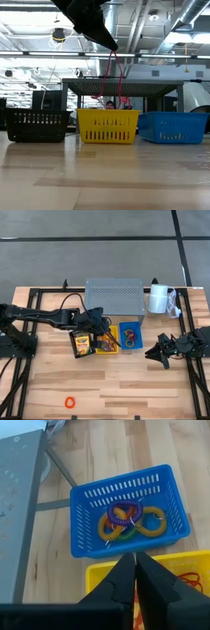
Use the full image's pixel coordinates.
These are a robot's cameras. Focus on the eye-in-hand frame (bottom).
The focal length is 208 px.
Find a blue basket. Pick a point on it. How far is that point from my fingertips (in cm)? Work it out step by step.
Where the fingertips would meet: pixel (136, 560), depth: about 11.0 cm
Blue basket: pixel (167, 481), depth: about 30.5 cm
Forward = object depth - fingertip depth = 30.5 - 11.0 = 19.5 cm
Right of the fingertips: about 6.4 cm
Down from the fingertips: about -8.3 cm
Straight-line distance = sqrt(forward^2 + right^2 + down^2) = sqrt(19.5^2 + 6.4^2 + (-8.3)^2) = 22.1 cm
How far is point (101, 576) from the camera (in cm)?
27.1
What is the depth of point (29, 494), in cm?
20.1
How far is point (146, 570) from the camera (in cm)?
8.2
